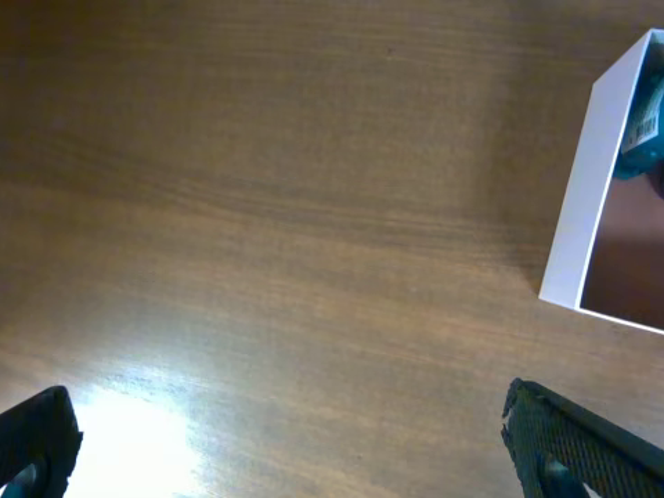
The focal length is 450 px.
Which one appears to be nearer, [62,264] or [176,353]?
[176,353]

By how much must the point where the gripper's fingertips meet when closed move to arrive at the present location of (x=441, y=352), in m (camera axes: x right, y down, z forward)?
(0.107, 0.060, 0.322)

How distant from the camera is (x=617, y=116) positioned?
0.32m

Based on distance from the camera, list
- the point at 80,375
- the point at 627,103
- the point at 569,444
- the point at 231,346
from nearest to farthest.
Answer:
1. the point at 569,444
2. the point at 627,103
3. the point at 231,346
4. the point at 80,375

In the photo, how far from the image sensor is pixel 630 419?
386 millimetres

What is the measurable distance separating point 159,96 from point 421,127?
28.5 cm

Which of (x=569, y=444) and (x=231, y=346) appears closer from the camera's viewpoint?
(x=569, y=444)

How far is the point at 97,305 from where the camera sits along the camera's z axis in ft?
1.61

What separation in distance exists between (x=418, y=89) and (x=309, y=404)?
0.32m

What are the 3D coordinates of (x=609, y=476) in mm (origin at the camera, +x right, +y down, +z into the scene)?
(41, 33, 68)

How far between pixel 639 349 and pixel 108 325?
0.51 metres

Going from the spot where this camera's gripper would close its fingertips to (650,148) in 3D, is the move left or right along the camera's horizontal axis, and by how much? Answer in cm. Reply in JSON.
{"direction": "right", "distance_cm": 22.4}

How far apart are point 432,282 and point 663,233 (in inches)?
7.39

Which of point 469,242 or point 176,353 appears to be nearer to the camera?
point 469,242

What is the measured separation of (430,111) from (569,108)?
11.6 cm

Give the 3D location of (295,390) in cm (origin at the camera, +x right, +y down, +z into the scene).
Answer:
(-3.7, 14.0, 44.3)

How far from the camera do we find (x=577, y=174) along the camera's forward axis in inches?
14.89

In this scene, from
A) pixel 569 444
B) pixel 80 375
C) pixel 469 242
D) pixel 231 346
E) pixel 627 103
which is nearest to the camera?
pixel 569 444

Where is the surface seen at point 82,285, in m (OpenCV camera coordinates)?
(-0.288, 0.042, 0.495)

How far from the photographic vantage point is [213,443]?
1.504 feet

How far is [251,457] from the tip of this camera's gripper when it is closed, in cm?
40.4

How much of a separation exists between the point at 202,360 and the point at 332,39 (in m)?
0.35

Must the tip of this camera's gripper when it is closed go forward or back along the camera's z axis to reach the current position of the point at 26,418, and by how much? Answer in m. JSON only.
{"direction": "back", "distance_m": 0.020}

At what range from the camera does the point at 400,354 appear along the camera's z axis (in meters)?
0.42

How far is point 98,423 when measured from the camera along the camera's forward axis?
1.595 ft

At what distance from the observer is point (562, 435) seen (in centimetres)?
7.9

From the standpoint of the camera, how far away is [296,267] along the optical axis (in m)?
0.45
